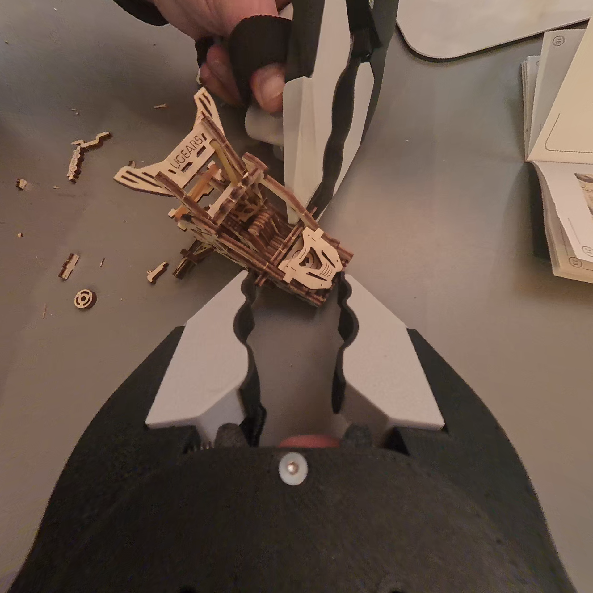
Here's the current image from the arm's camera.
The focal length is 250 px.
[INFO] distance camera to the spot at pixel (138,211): 19 centimetres
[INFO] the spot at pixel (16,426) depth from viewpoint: 15 centimetres
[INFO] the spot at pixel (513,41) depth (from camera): 19 centimetres
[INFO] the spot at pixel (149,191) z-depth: 11 centimetres
